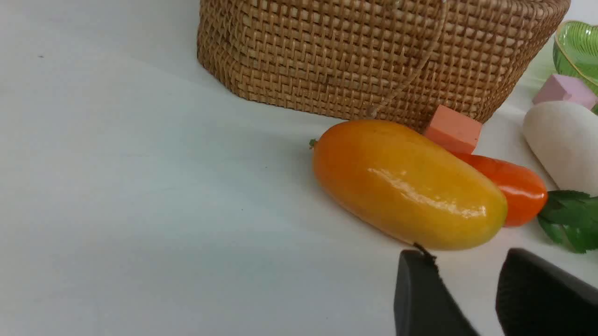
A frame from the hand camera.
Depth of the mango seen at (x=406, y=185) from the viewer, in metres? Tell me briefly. The mango seen at (x=406, y=185) appears at a camera distance of 0.228 metres.
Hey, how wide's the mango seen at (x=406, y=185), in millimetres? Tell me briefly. The mango seen at (x=406, y=185) has a width of 60 millimetres.
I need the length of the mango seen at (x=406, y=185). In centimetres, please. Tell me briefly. From one end to the other, the mango seen at (x=406, y=185) is roughly 11.3 centimetres.
